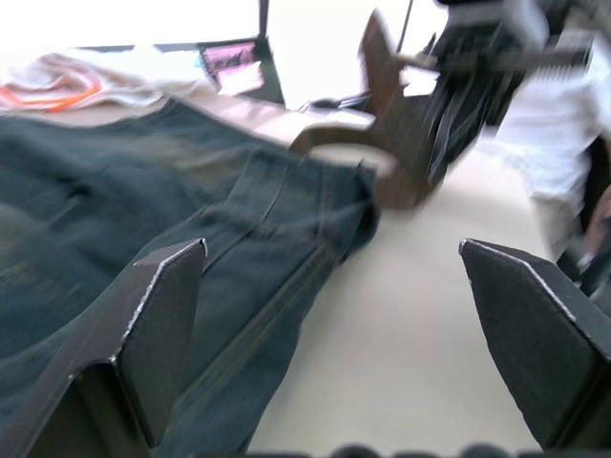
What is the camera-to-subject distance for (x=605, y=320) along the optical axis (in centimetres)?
6.2

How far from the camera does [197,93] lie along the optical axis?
0.67 metres

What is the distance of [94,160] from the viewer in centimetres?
32.5

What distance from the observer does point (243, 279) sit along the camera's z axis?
0.22 m

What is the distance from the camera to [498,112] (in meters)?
0.24

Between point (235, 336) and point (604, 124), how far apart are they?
3.515ft

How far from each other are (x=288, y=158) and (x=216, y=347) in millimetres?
253

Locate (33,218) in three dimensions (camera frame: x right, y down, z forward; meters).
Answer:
(-0.191, -0.009, 0.264)

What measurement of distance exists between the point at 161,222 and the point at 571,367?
27.5 centimetres

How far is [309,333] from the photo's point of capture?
0.24 metres

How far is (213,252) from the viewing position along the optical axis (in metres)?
0.23

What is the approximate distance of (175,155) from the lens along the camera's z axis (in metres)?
0.41

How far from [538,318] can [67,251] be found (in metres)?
0.26

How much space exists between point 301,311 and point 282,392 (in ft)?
0.15

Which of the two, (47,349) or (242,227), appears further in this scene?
(242,227)

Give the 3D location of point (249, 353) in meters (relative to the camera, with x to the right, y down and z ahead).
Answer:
(-0.027, 0.062, 0.189)

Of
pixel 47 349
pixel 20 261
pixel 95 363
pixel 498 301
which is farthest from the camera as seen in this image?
pixel 20 261

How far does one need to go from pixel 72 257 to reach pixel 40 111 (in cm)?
36.9

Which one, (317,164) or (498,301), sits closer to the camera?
(498,301)

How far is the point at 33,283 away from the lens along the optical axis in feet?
0.70

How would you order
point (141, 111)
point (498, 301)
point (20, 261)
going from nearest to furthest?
point (498, 301)
point (20, 261)
point (141, 111)

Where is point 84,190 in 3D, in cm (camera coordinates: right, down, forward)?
(-17.6, -3.2, 30.0)

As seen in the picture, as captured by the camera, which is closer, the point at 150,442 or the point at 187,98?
the point at 150,442
